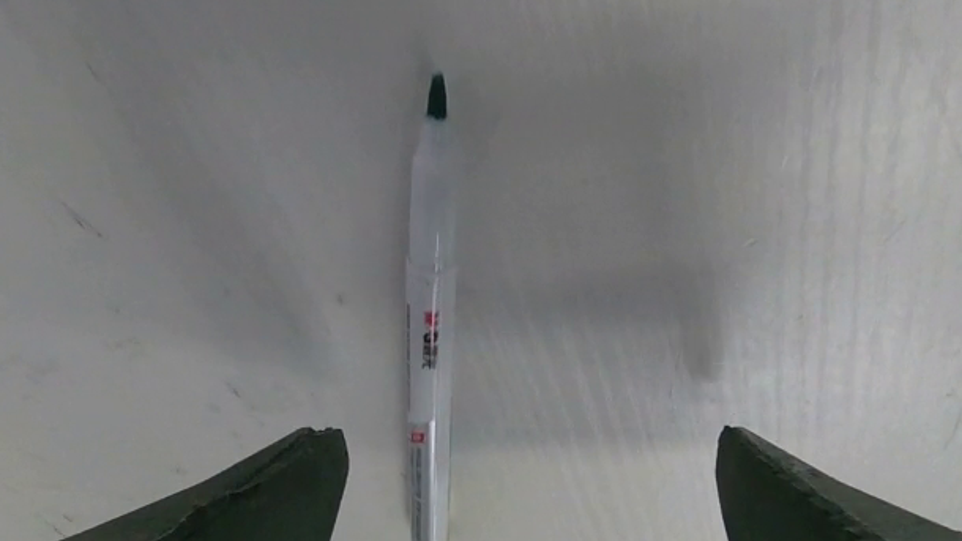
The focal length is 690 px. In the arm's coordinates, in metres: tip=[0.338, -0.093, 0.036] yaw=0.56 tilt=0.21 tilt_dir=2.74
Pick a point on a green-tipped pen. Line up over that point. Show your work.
Green-tipped pen: pixel (429, 322)
Spot straight below the gripper: (532, 389)
Offset right in the picture ≈ -0.022 m
Offset up in the picture ≈ 0.019 m
Picture right, in the arm's axes = (cos(yaw), sin(yaw)) = (cos(0.56), sin(0.56)) = (0.847, 0.531)
Picture up, in the arm's axes = (-sin(yaw), cos(yaw)) = (-0.531, 0.847)
Move = offset right · picture right + offset up · picture up = -0.022 · (0.847, 0.531) + 0.019 · (-0.531, 0.847) = (-0.029, 0.004) m
Target = tip + move = (0.338, -0.093) + (-0.029, 0.004) = (0.309, -0.089) m
Length of the move = √((-0.029)² + 0.004²) = 0.029 m
Lined up already (within 0.02 m)? 0.029 ≥ 0.02, so no
